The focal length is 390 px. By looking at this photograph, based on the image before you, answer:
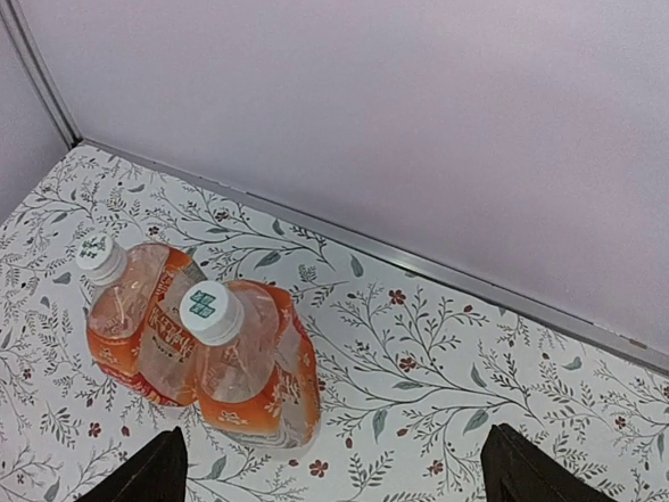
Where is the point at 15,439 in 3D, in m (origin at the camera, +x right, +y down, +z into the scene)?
(-0.364, 0.215, 0.301)

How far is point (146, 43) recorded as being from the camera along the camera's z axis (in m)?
0.363

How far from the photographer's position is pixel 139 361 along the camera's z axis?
0.810ft

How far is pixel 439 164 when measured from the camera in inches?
13.29

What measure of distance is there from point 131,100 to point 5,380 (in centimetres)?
40.7

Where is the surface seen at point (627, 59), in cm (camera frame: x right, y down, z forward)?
(19.6, -12.8, 18.6)

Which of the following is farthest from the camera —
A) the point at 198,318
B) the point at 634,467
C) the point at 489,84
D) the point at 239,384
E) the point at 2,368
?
the point at 2,368

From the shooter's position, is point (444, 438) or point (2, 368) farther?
point (2, 368)

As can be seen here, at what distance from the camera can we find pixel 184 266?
0.952 feet

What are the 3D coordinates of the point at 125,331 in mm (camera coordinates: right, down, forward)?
(-142, 55, 234)

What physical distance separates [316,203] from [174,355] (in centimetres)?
24.4

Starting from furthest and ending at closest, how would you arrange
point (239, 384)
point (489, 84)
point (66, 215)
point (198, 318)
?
point (66, 215)
point (489, 84)
point (239, 384)
point (198, 318)

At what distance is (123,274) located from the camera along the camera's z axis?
0.228 metres

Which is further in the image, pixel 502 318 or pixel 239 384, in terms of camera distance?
pixel 502 318

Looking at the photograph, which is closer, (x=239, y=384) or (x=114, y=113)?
(x=239, y=384)

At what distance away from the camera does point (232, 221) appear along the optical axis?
0.471 m

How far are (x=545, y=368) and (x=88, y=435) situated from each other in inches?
19.24

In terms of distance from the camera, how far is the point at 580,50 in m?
0.201

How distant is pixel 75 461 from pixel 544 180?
526 millimetres

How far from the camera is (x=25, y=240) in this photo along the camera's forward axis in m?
0.459

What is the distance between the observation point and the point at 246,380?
210 mm

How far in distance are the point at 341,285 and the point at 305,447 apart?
0.577ft

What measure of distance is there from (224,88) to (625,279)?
1.526 feet
